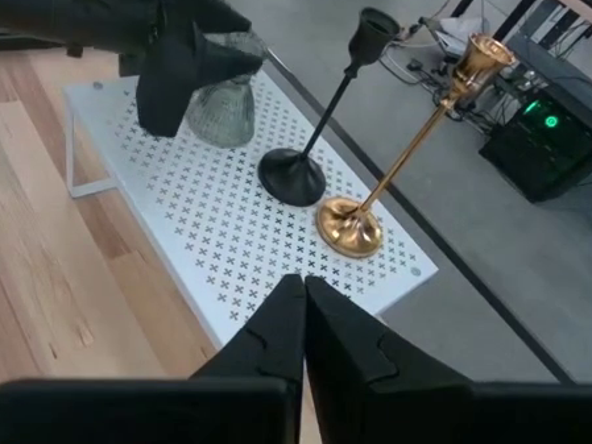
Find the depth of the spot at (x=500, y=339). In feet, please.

6 feet

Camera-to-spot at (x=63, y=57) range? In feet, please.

2 feet

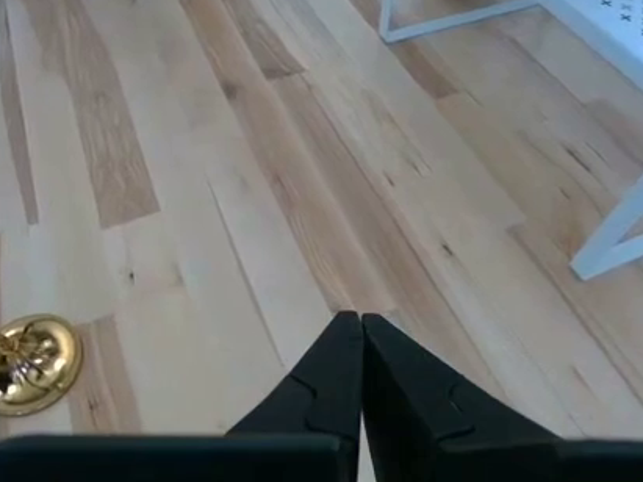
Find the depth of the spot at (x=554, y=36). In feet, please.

2 feet

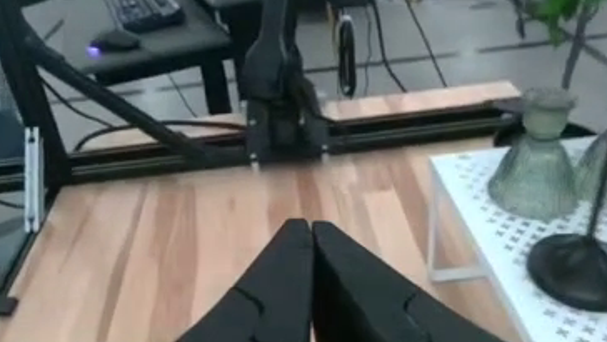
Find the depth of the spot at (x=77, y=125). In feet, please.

3 feet

